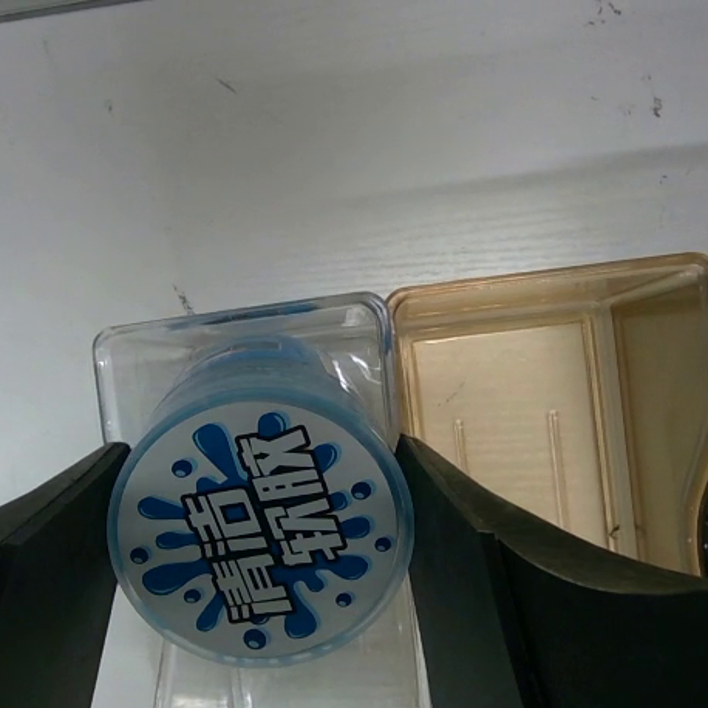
Input: Fingertips to the blue-and-white pot at pixel <258, 526>, what's the distance? Reply in plain English.
Output: I'd put it at 0.034 metres.
Input: Point to any organiser.
Output: <702, 418>
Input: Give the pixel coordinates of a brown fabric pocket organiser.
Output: No brown fabric pocket organiser in view, so I can't say.
